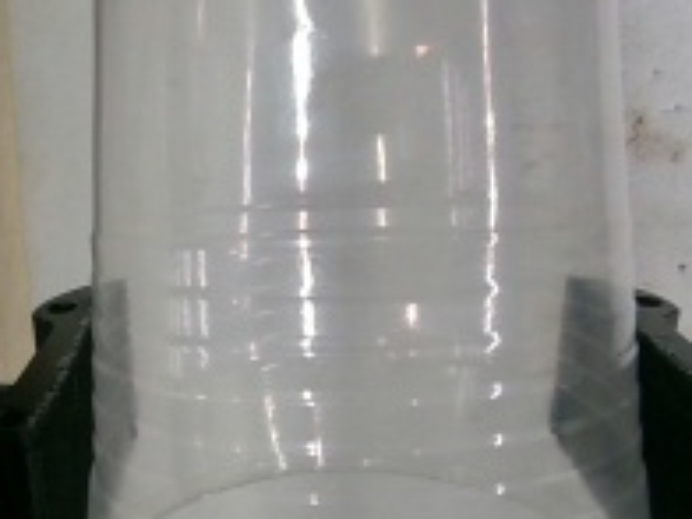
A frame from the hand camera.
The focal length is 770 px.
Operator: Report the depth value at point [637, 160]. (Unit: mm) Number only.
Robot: 225
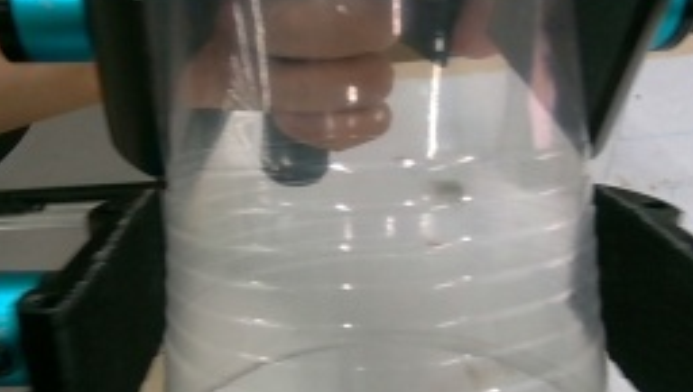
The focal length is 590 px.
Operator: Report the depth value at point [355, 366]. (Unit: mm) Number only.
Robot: 74
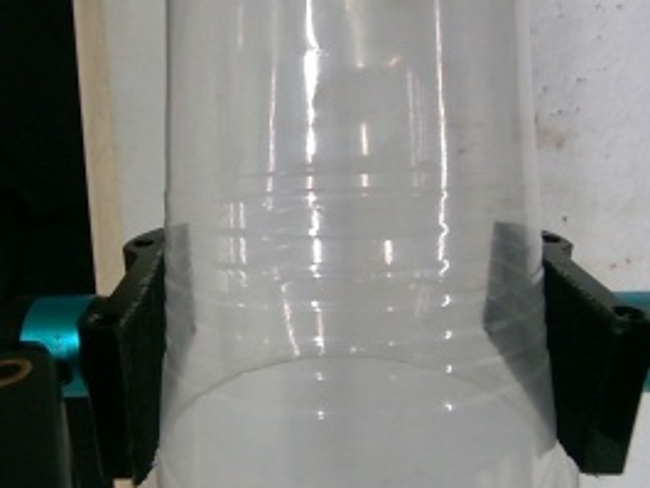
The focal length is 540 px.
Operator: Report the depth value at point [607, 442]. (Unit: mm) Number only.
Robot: 80
